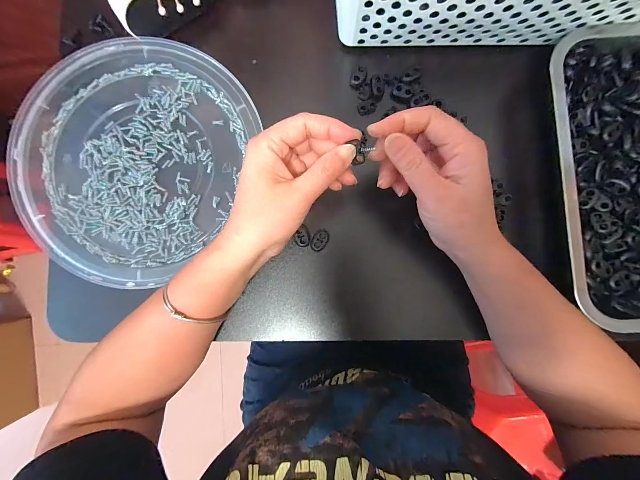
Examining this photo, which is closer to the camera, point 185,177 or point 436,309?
point 185,177

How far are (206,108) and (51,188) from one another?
0.174 meters

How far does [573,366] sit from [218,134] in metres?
0.379

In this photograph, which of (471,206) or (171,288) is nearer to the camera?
(471,206)

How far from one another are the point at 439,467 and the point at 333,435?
75 mm

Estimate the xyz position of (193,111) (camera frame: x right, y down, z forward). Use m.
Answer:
(-0.129, -0.131, 0.279)

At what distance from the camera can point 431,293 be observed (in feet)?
1.069

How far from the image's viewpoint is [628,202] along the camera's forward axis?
0.832 ft

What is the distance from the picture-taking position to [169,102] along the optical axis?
0.911 ft

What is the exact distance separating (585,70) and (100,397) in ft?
1.708

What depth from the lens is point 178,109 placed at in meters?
0.278

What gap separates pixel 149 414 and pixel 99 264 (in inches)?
5.94

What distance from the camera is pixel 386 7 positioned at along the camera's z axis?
22.9cm

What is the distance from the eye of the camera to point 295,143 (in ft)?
0.638

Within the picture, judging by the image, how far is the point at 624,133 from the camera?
25.7cm

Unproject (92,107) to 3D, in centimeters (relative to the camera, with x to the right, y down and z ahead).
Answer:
(-23.3, -13.6, 28.1)

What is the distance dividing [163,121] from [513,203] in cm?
38.0

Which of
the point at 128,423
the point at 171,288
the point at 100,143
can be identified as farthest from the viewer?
the point at 100,143

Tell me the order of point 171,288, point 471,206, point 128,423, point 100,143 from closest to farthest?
point 471,206
point 171,288
point 128,423
point 100,143

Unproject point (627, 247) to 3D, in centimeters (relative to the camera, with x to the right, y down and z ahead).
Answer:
(27.8, 0.6, 24.7)

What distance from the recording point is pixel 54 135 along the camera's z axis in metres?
0.275

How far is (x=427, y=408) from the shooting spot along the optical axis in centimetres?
22.8

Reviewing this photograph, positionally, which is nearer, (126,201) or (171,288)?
(171,288)
